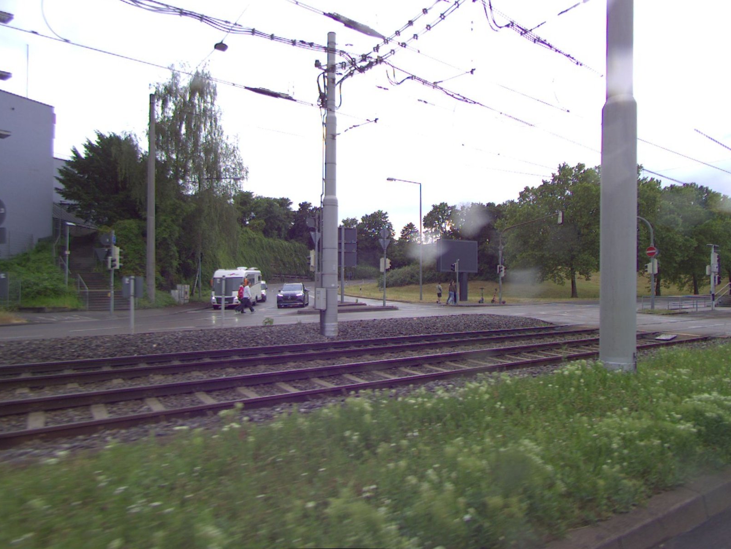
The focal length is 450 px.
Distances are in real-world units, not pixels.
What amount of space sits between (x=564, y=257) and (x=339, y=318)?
152ft

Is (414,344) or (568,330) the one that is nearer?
(414,344)

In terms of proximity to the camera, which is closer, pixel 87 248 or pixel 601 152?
pixel 601 152

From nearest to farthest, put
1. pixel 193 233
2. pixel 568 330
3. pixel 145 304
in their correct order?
pixel 568 330, pixel 145 304, pixel 193 233

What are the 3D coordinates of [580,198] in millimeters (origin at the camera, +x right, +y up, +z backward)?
(24311, 8217, -52478)

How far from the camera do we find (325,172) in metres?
13.4

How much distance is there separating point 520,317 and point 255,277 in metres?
23.6

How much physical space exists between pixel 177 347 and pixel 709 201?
84.8 metres

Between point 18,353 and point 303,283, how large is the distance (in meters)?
25.0

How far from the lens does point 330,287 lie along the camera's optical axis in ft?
43.8

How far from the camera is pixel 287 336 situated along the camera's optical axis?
11831 millimetres

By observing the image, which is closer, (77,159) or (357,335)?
(357,335)

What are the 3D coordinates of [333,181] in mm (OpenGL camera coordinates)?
(-994, 2681, -13586)

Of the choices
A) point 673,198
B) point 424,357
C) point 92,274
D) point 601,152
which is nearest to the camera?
point 601,152

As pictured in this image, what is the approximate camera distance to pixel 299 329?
1266 centimetres

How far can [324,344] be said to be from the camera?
449 inches

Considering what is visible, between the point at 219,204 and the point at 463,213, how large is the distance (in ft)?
166

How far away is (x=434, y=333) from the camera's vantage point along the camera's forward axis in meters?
13.9

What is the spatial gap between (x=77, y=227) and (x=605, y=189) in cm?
4943

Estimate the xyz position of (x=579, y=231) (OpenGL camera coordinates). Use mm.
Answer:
(24413, 4724, -52899)

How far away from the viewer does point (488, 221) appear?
73.1 metres

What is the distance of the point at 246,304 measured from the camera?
1016 inches

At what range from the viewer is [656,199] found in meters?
61.5
